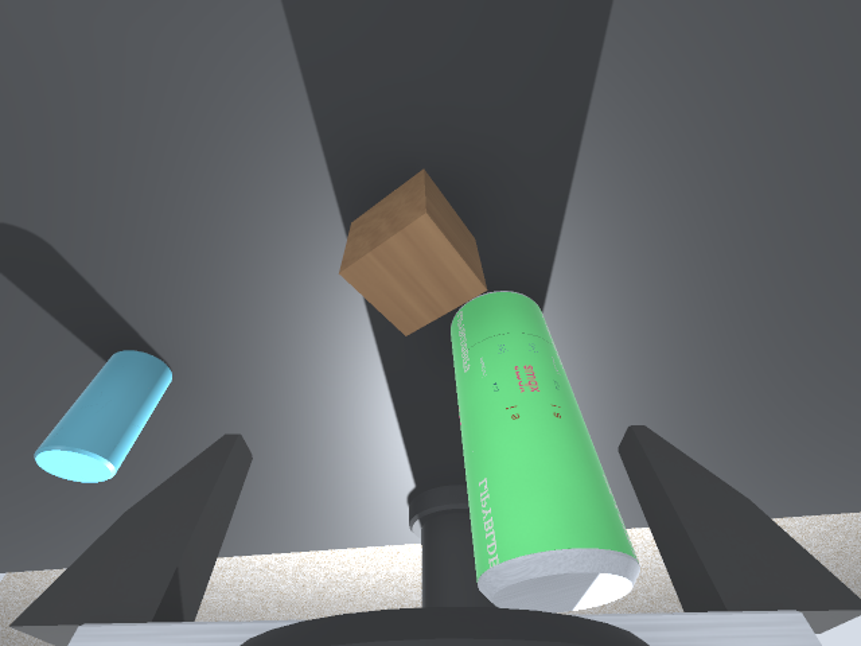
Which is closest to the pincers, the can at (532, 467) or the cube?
The can.

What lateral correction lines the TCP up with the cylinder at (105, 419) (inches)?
Left 6.6 inches.

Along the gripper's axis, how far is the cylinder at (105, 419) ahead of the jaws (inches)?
2.4 inches.

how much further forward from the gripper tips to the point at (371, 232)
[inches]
3.2 inches.

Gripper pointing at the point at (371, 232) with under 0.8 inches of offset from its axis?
No.

